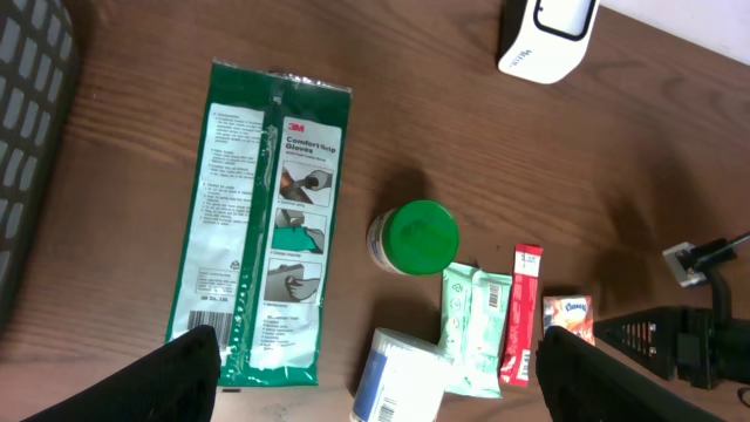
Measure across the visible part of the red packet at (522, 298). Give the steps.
Real size ≈ 15.8 cm
Endpoints: (513, 385), (528, 245)
Size in pixels = √((528 − 513)² + (385 − 245)²) = 141 px
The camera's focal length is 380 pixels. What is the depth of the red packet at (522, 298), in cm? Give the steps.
Distance = focal length × real size ÷ size in pixels = 380 × 15.8 ÷ 141 = 42.6 cm
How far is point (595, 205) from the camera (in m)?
0.487
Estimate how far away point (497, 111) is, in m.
0.465
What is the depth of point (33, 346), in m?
0.316
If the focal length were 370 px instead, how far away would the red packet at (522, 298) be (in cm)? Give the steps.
Distance = focal length × real size ÷ size in pixels = 370 × 15.8 ÷ 141 = 41.5 cm
